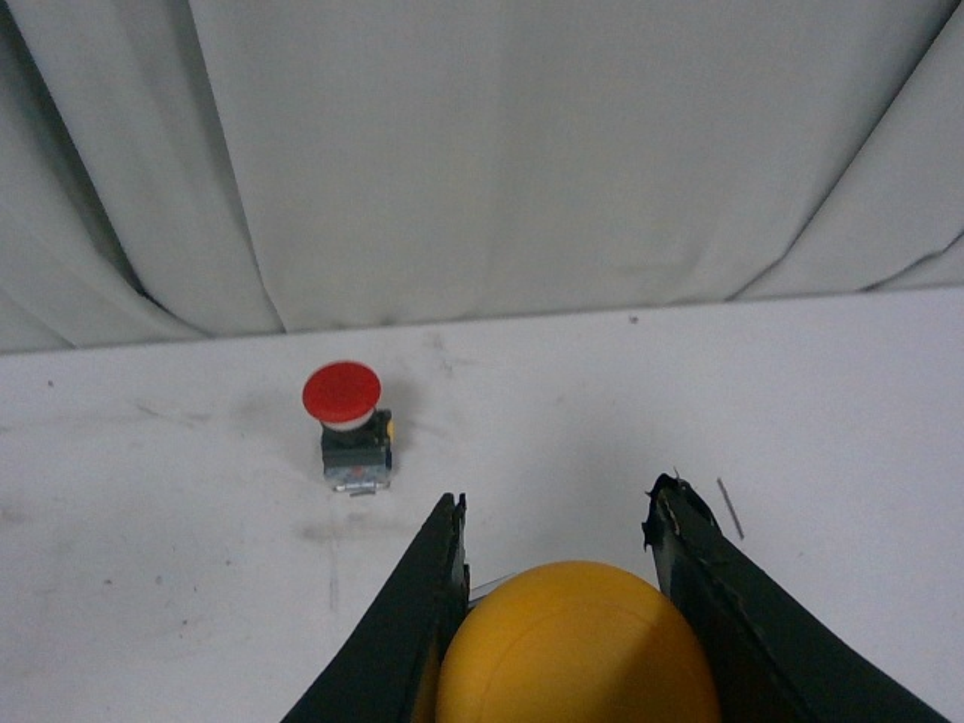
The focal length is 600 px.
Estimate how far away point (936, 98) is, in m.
0.302
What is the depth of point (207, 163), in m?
0.295
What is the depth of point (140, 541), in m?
0.322
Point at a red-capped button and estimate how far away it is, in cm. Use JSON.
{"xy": [342, 392], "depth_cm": 29.7}
